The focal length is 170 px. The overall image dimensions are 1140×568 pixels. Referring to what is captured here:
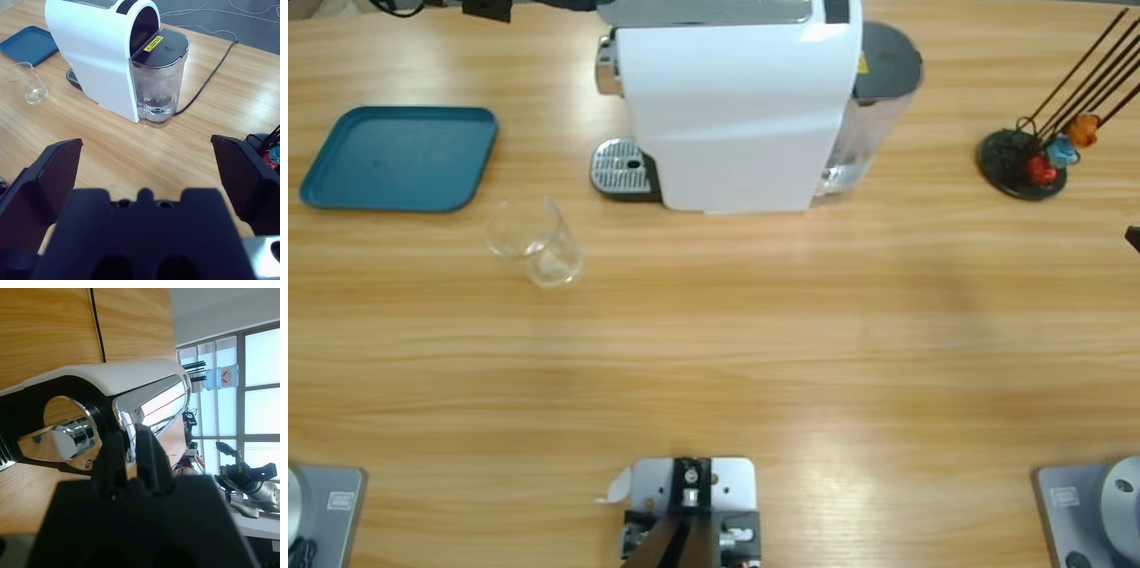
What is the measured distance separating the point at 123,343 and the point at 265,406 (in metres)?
2.551

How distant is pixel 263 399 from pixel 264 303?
109.9 centimetres

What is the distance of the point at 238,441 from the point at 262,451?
0.327m

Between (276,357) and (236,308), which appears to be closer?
(236,308)

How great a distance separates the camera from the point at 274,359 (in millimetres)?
2240

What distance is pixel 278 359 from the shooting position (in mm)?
2224

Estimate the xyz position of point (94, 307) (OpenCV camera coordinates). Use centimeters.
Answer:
(-10.5, -27.8, 41.1)

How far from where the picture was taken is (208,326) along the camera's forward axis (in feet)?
7.004

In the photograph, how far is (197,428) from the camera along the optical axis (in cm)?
288.9

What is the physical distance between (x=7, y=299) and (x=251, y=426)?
2.903 metres

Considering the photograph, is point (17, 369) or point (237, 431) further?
point (237, 431)

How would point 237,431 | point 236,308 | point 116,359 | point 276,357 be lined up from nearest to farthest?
point 116,359 → point 236,308 → point 276,357 → point 237,431

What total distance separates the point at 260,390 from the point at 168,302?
209.4 cm

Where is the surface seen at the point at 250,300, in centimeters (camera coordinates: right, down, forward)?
(114.6, -132.2, 191.4)

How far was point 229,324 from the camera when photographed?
2.053 m

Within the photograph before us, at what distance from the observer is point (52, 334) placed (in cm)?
31.3

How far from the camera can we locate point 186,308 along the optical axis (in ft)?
7.105

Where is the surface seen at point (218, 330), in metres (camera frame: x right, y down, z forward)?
(0.900, -1.108, 2.110)

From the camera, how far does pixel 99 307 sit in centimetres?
42.7

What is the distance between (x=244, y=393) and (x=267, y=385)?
0.264 meters

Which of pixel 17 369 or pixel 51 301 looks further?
pixel 51 301

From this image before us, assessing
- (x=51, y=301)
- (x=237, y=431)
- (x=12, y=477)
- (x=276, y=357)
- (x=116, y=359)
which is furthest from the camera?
(x=237, y=431)

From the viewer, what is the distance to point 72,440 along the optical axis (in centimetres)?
12.1
